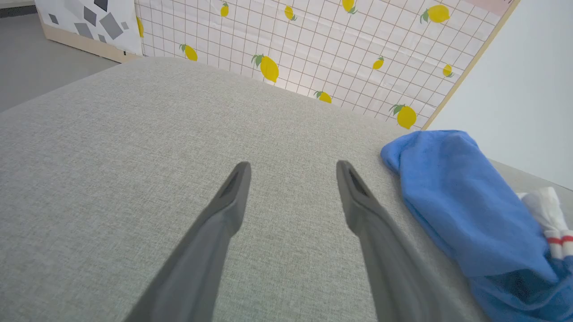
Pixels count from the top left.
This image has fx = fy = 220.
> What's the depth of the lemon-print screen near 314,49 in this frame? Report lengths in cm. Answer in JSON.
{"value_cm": 80.1}
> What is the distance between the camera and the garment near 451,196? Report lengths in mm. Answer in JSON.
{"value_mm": 201}
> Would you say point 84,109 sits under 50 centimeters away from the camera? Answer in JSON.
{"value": true}
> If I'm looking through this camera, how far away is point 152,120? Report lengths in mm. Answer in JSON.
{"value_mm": 240}
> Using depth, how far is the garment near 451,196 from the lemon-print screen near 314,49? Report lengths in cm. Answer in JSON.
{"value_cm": 73.5}
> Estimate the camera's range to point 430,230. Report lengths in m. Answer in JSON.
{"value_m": 0.199}
